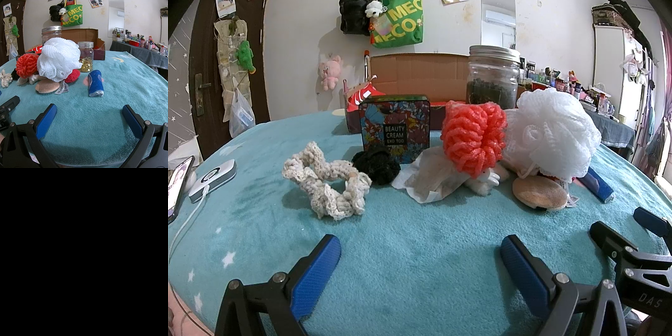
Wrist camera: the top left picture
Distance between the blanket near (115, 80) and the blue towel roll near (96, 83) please Approximately 6.3 cm.
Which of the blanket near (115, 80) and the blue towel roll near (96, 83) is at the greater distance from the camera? The more distant is the blanket.
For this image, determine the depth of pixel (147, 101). 11.2 cm or so.
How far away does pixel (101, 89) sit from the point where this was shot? Depth: 13.0 cm.
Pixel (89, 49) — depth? I'd say 18.2 cm.
